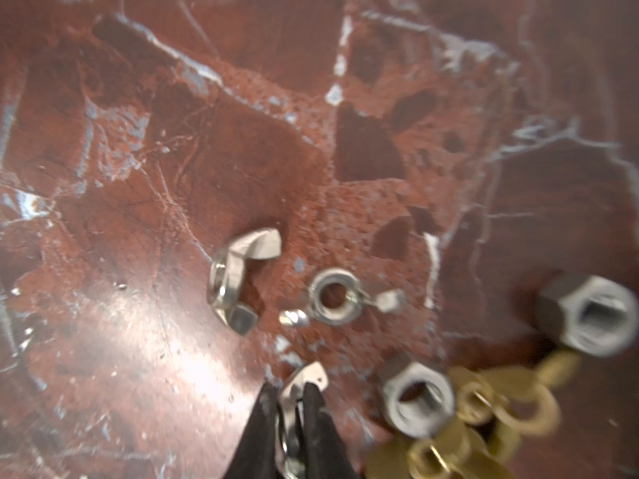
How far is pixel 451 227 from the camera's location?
10.8cm

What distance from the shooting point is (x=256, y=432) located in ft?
0.225

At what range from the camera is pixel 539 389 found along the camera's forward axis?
101 mm

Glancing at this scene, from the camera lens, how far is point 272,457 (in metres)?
0.065

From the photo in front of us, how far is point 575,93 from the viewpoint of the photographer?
108 mm

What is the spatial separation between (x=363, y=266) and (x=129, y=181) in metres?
0.093

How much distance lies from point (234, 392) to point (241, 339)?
2.1cm

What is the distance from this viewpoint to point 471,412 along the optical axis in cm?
10.6

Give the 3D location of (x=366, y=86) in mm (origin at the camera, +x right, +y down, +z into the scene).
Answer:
(16, -51, 100)

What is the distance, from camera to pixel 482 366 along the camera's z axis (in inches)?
4.52

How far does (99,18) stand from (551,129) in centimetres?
16.5

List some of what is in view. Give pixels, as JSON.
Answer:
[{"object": "silver wing nut", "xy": [304, 379]}]

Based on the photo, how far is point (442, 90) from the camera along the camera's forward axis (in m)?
0.103

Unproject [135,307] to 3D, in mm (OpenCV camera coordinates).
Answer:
(-72, 25, 98)

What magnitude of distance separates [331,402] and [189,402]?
5.7 cm
